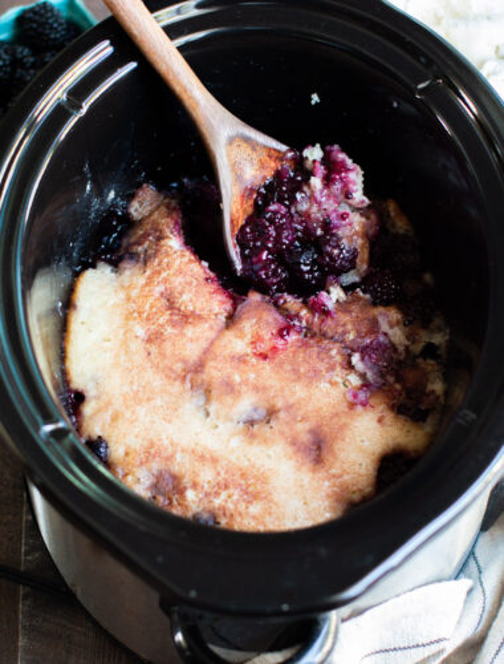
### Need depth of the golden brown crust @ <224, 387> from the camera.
Its depth is about 24.9 inches.

